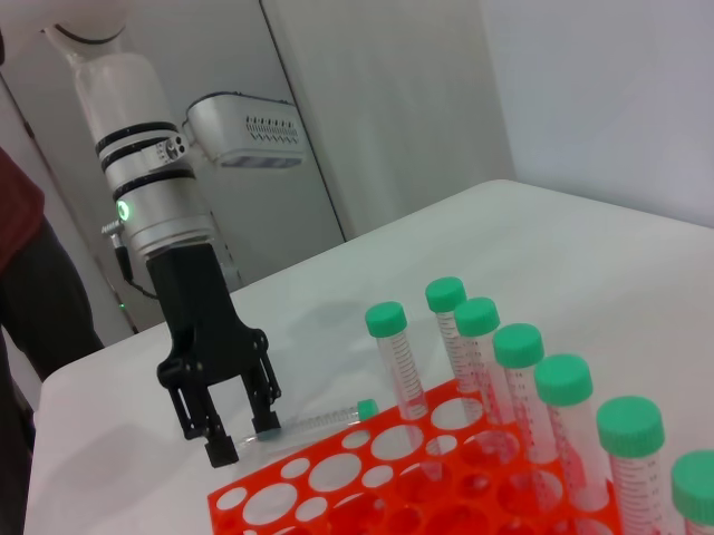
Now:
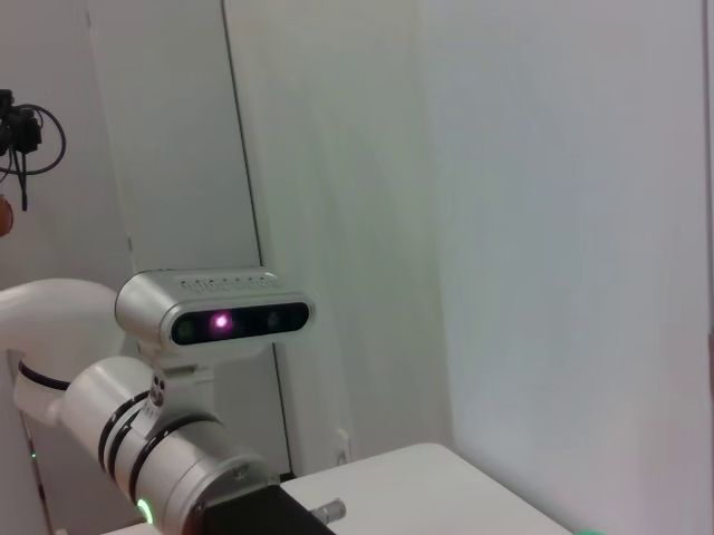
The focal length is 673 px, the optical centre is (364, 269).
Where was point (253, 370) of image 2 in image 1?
[302, 185]
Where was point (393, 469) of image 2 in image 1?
[457, 207]
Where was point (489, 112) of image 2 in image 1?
out of view
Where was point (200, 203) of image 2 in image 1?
[210, 20]
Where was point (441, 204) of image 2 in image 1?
out of view
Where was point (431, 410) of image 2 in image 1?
[484, 172]
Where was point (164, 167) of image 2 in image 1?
out of view
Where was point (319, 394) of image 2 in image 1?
[371, 192]
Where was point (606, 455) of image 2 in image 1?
[672, 124]
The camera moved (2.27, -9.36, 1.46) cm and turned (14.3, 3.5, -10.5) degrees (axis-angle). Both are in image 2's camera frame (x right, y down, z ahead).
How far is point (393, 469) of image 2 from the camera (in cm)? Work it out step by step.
Same point in image 1: (457, 207)
Lens distortion: small
Corrected for the turn = (457, 207) rotated by (-14.3, -3.5, 10.5) degrees = (410, 389)
Parallax in y = 389 − 469 = -80 px
Pixels from centre = 389 − 269 = 120 px
Depth = (focal length × move down − pixels from centre × move ahead) ÷ parallax = (673 × (-9.36) − 120 × 1.46) ÷ (-80) = (-6299.28 − 175.2) ÷ (-80) = -6474.48 ÷ (-80) = 80.9 cm
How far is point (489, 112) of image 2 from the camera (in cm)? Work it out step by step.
Same point in image 1: out of view, so can't triangulate
Depth ≈ 67.5 cm
